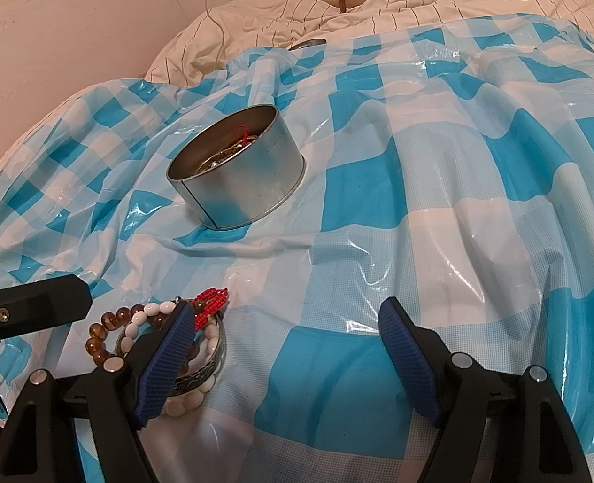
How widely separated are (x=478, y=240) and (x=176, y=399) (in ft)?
0.47

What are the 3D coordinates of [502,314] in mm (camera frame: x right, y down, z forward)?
(78, 28, 87)

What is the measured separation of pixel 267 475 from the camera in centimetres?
7.5

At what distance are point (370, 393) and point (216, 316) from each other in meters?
0.09

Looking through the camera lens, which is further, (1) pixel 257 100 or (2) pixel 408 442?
(1) pixel 257 100

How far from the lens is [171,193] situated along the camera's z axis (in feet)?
0.86

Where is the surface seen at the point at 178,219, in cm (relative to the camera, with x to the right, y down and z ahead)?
(-10.2, -1.9, 23.3)

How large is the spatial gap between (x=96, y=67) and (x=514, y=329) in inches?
43.02

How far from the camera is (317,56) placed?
0.47m

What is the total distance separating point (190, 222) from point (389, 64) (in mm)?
292

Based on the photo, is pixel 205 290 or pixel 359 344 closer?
pixel 359 344

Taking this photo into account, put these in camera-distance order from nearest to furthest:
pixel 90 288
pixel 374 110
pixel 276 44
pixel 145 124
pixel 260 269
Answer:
pixel 260 269
pixel 374 110
pixel 90 288
pixel 145 124
pixel 276 44

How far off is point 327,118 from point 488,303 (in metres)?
0.20

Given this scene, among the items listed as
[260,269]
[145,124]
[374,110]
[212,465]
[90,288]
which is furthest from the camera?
[145,124]

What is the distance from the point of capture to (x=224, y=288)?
6.27 inches

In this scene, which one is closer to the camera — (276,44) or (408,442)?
(408,442)

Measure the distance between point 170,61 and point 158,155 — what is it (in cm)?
54.1

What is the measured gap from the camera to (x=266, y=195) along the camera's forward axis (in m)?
0.19

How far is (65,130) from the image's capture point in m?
0.33

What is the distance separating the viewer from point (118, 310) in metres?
0.16

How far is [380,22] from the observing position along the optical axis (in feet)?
1.73

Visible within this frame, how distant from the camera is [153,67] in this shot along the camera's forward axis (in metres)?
0.67

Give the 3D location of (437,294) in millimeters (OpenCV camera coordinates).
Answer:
(57, 22, 106)
